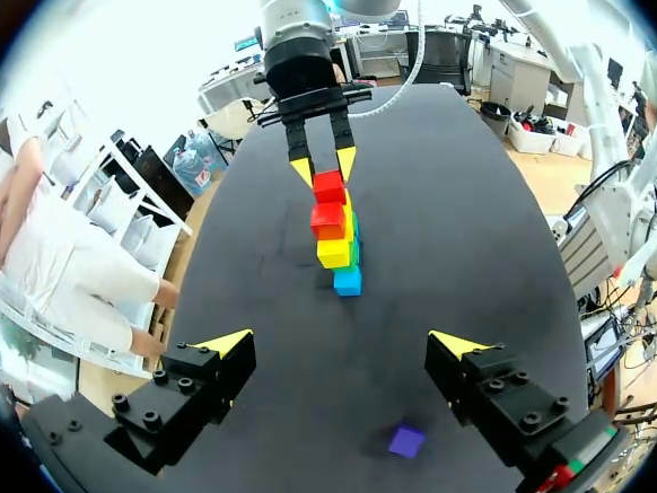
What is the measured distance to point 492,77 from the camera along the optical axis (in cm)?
128.1

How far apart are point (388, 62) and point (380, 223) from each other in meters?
2.707

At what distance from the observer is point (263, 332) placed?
1.033ft

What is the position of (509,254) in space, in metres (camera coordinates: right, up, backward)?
(0.265, -0.011, -0.275)

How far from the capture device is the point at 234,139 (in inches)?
63.72

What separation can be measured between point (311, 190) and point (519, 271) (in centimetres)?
38.6

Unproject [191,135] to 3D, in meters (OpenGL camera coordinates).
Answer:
(-1.367, 1.087, -1.882)

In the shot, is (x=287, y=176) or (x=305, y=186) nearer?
(x=305, y=186)

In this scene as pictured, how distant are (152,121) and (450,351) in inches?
109.91

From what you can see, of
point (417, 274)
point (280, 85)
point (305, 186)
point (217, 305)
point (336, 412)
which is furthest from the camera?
point (305, 186)

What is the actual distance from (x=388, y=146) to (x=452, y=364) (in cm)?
47.2

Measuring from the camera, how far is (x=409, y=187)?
1.272 feet

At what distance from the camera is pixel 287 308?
1.072 ft

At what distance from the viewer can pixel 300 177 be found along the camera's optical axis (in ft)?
1.551

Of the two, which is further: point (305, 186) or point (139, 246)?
point (139, 246)

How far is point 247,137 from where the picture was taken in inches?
26.18

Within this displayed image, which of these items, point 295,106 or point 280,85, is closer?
point 280,85

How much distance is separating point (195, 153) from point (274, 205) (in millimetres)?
1858

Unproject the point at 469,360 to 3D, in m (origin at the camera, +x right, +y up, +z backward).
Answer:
(0.051, -0.042, -0.068)

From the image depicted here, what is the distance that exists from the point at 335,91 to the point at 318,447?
0.416m

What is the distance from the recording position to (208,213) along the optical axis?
0.497m

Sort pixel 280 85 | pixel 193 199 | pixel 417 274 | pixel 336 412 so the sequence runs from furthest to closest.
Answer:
pixel 193 199
pixel 417 274
pixel 336 412
pixel 280 85

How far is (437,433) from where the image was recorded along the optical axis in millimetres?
187
